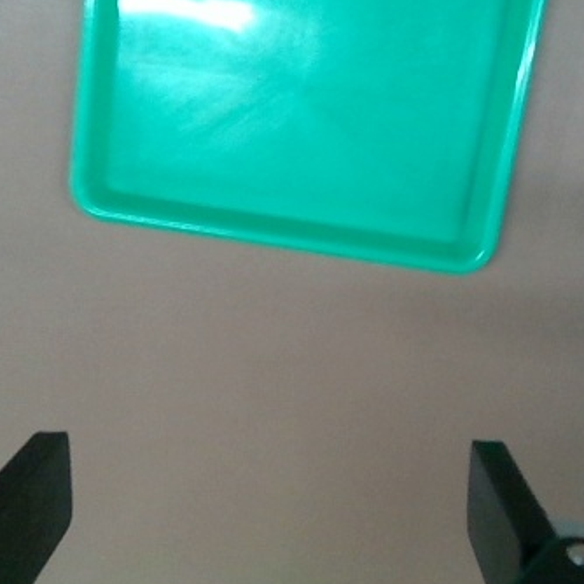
Operator: Where do I need to move, side to side and up and down, to be pointing at the green tray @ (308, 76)? Measure in millimetres. Answer in JSON. Count left and down as positive.
Robot: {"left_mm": -6, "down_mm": -144}
Operator: How much farther forward along the gripper's pointing direction is the green tray than the fingertips? Measure in millimetres. Answer in JSON.
Robot: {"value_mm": 378}
